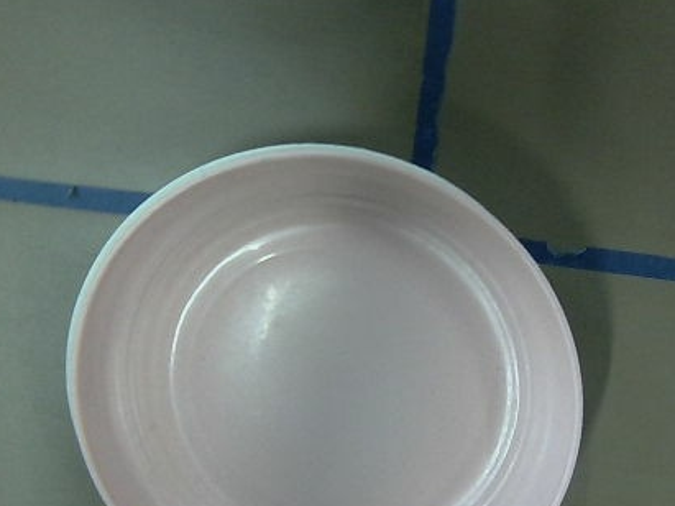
| distance camera to the surface at [662, 127] | 13 inches. |
| distance between the surface at [138, 311] and the surface at [319, 101] | 5 inches. |
| the surface at [633, 147] distance from viewpoint | 13 inches. |
| the surface at [243, 128] distance from lens | 13 inches. |
| the surface at [495, 373] z distance from camera | 13 inches. |
| viewer distance to the surface at [138, 311] | 13 inches. |
| direct distance the surface at [633, 147]–the surface at [449, 464] | 7 inches. |
